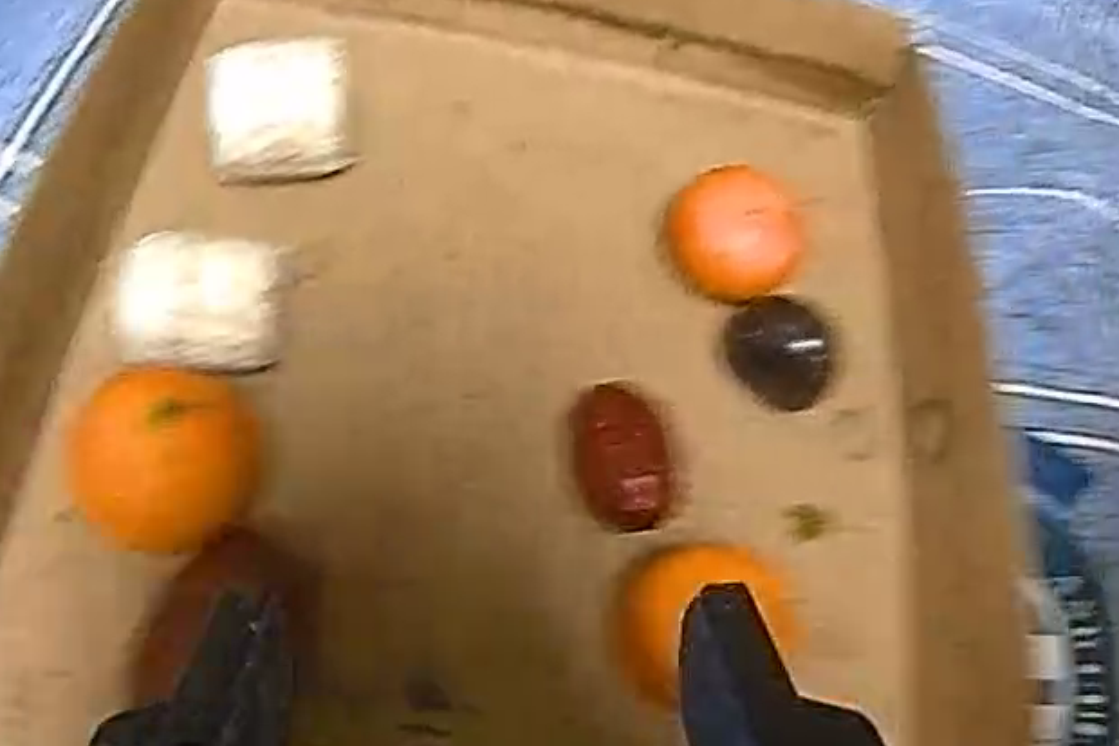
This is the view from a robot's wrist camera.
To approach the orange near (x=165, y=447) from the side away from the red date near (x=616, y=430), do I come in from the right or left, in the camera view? Left
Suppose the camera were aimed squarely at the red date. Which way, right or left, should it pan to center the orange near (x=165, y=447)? Left
